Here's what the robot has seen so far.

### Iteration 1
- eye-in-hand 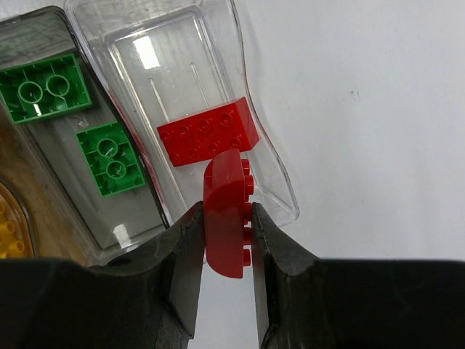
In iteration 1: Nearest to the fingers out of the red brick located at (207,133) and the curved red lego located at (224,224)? curved red lego

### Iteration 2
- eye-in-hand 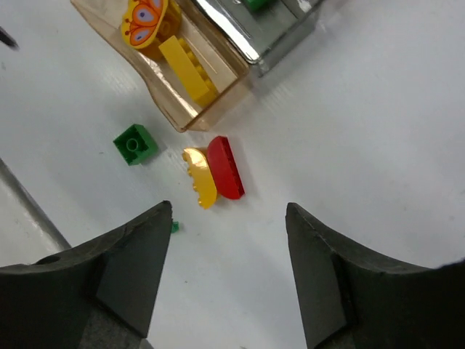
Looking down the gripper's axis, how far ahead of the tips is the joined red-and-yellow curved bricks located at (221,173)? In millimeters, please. 94

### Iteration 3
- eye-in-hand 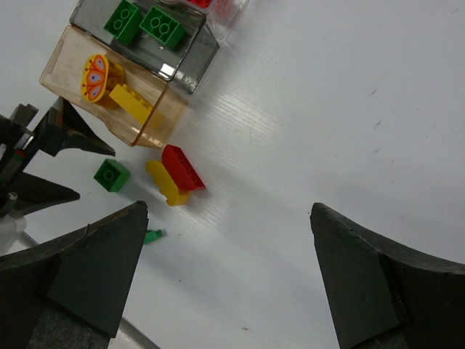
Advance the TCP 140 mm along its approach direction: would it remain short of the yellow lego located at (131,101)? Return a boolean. true
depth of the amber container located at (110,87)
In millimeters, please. 365
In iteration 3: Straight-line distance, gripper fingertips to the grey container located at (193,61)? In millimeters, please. 230
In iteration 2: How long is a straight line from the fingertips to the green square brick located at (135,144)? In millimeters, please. 195
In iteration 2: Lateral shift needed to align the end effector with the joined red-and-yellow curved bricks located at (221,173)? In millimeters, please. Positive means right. -12
